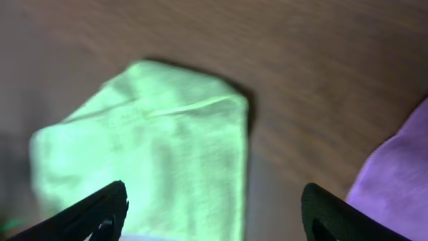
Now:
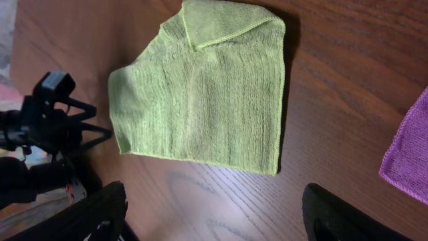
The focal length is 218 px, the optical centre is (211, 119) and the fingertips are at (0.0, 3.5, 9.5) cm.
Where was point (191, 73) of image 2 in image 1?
[145, 139]
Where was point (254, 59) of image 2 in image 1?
[214, 131]
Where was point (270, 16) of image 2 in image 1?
[231, 92]
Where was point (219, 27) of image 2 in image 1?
[176, 95]
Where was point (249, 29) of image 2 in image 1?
[211, 103]
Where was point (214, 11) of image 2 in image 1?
[171, 78]
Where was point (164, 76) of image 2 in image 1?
[112, 140]
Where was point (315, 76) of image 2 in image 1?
[273, 151]
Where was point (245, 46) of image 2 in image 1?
[204, 117]
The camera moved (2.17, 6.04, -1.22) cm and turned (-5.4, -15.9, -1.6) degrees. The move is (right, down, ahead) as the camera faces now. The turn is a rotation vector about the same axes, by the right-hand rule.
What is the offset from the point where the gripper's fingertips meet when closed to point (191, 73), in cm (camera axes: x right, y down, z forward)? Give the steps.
In image 1: (145, 139)
Lens distortion: small
With the camera's turn undone = (145, 139) rotated by (5.4, 15.9, 1.6) degrees = (207, 117)
Parallax in y = 117 - 73 = 44 px
Pixels from centre = 117 - 119 = -2 px
Depth = (focal length * move down - pixels from centre * move ahead) / parallax = (218 * 6.04 - (-2) * (-1.22)) / 44 = (1316.72 - 2.44) / 44 = 1314.28 / 44 = 29.9 cm
Right of the camera = (x - centre x) * depth / focal length = (191 - 211) * 29.9 / 218 = -2.7 cm
Down from the camera = (y - centre y) * depth / focal length = (73 - 119) * 29.9 / 218 = -6.3 cm
From the fingertips = (right, down, depth) - fingertips = (-2.7, -6.3, 29.9) - (0.0, 3.5, 9.5) = (-2.7, -9.8, 20.4) cm
Is that point where the fingertips would close? no
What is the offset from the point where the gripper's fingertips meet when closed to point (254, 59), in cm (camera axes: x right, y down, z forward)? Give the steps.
In image 1: (214, 131)
Lens distortion: small
With the camera's turn undone = (214, 131) rotated by (5.4, 15.9, 1.6) degrees = (276, 111)
Parallax in y = 111 - 59 = 52 px
Pixels from centre = 111 - 119 = -8 px
Depth = (focal length * move down - pixels from centre * move ahead) / parallax = (218 * 6.04 - (-8) * (-1.22)) / 52 = (1316.72 - 9.76) / 52 = 1306.96 / 52 = 25.1 cm
Right of the camera = (x - centre x) * depth / focal length = (254 - 211) * 25.1 / 218 = 5.0 cm
Down from the camera = (y - centre y) * depth / focal length = (59 - 119) * 25.1 / 218 = -6.9 cm
From the fingertips = (right, down, depth) - fingertips = (5.0, -6.9, 25.1) - (0.0, 3.5, 9.5) = (5.0, -10.4, 15.6) cm
Is that point where the fingertips would close? no
